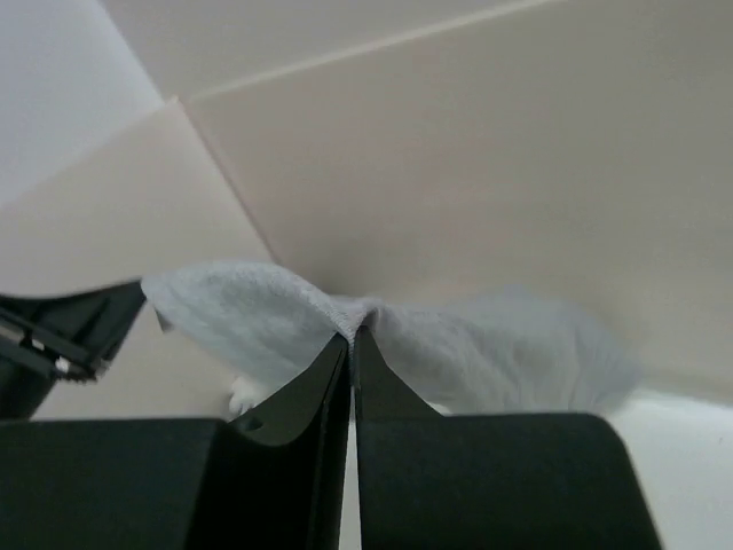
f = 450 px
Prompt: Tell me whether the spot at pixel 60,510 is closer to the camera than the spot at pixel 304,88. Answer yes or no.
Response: yes

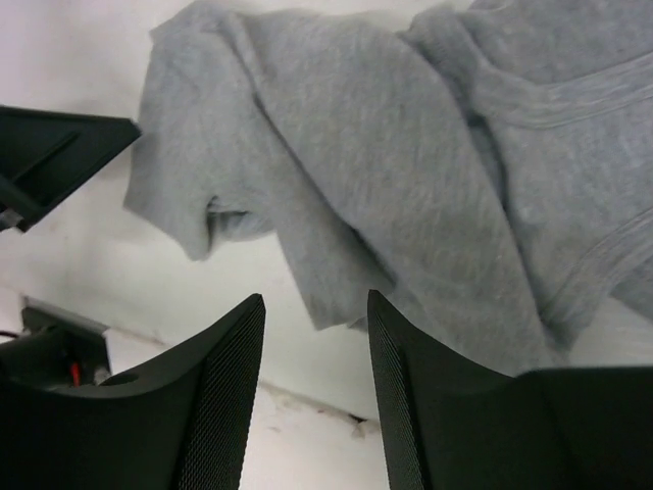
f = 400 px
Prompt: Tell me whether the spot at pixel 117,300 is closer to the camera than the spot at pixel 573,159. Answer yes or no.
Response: no

